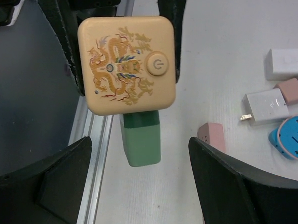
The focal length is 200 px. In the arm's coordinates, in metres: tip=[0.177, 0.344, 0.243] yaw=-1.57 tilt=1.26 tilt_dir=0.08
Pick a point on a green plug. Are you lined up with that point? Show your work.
Green plug: at (141, 139)
Where the gripper would land if lowered vertically: (140, 141)
Error right in the image ≈ 0.003 m
Error up in the image ≈ -0.001 m
Image right, in the arm's axes = (cos(yaw), sin(yaw)) = (cos(-1.57), sin(-1.57)) = (0.001, -1.000)
Image up, in the arm's axes = (-sin(yaw), cos(yaw)) = (1.000, 0.001)
Move = error right × image right + error up × image up = 0.003 × (0.001, -1.000) + (-0.001) × (1.000, 0.001) = (-0.001, -0.003) m
Goal = tip + move = (0.177, 0.344) + (-0.001, -0.003) = (0.176, 0.341) m
Distance to move = √((-0.001)² + (-0.003)²) = 0.003 m
Lined up (within 0.02 m)? 0.003 < 0.02, so yes
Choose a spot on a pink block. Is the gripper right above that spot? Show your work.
Pink block: at (212, 135)
Where the gripper would land if lowered vertically: (140, 141)
Error right in the image ≈ 0.077 m
Error up in the image ≈ 0.052 m
Image right, in the arm's axes = (cos(yaw), sin(yaw)) = (cos(-1.57), sin(-1.57)) = (0.001, -1.000)
Image up, in the arm's axes = (-sin(yaw), cos(yaw)) = (1.000, 0.001)
Move = error right × image right + error up × image up = 0.077 × (0.001, -1.000) + 0.052 × (1.000, 0.001) = (0.052, -0.077) m
Goal = tip + move = (0.177, 0.344) + (0.052, -0.077) = (0.229, 0.267) m
Distance to move = √(0.052² + (-0.077)²) = 0.093 m
Lined up (within 0.02 m)? 0.093 ≥ 0.02, so no
